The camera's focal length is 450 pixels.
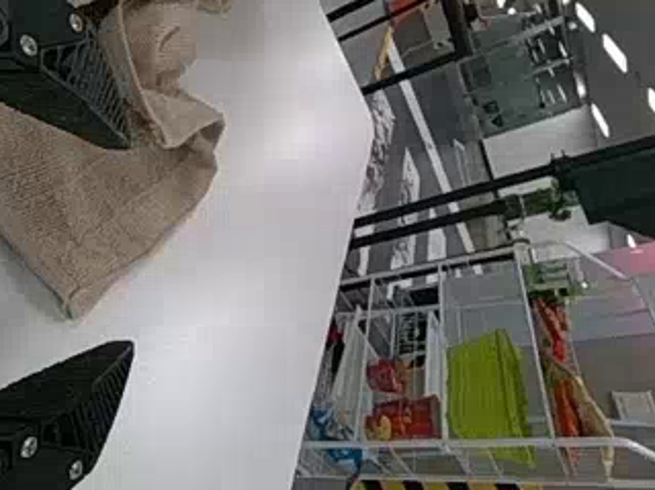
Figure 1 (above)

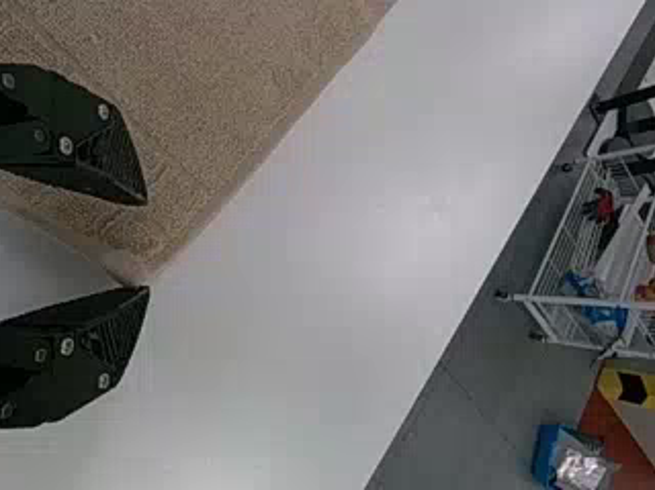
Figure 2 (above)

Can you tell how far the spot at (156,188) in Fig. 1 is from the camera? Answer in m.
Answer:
0.30 metres.
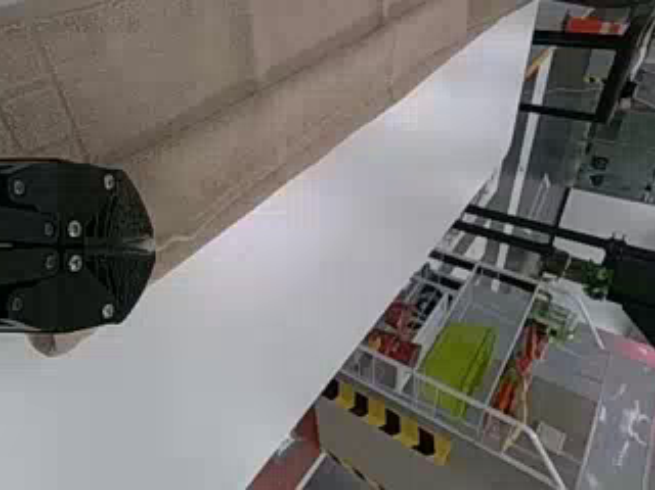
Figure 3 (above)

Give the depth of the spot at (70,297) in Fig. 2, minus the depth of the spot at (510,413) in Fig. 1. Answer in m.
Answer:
-1.06 metres.
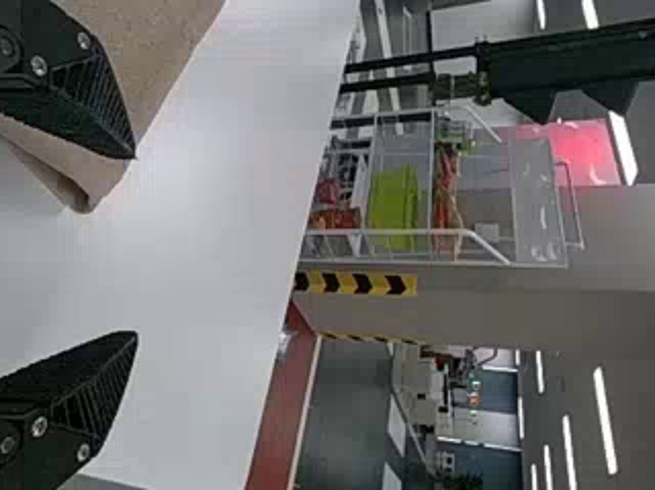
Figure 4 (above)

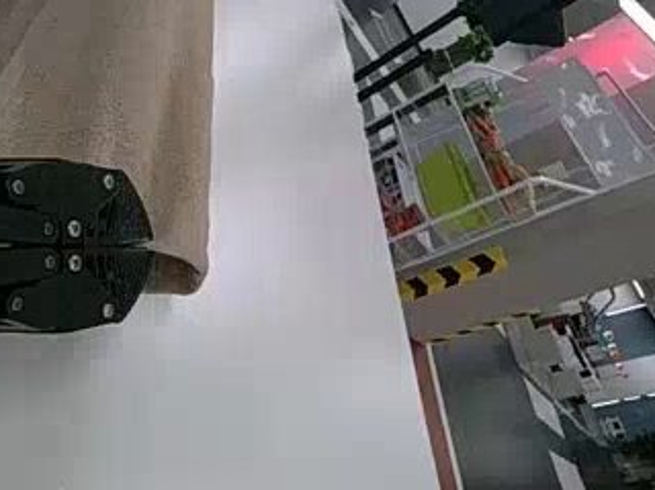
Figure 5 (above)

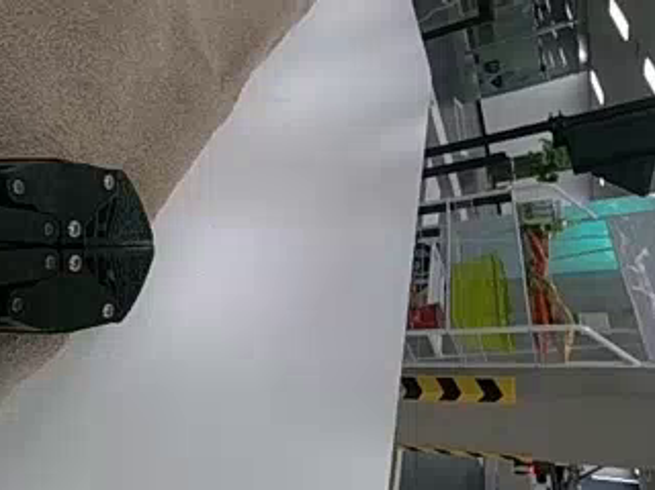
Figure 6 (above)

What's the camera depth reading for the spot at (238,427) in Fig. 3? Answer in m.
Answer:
0.49 metres.
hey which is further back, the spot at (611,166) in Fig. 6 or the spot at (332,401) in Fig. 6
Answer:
The spot at (611,166) in Fig. 6.
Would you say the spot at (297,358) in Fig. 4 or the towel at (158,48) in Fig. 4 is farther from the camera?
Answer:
The spot at (297,358) in Fig. 4.
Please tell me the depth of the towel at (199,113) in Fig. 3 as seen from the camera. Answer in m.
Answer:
0.33 metres.
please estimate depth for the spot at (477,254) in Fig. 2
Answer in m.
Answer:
0.34 metres.
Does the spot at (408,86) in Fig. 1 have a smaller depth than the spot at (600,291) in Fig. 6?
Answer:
Nope.
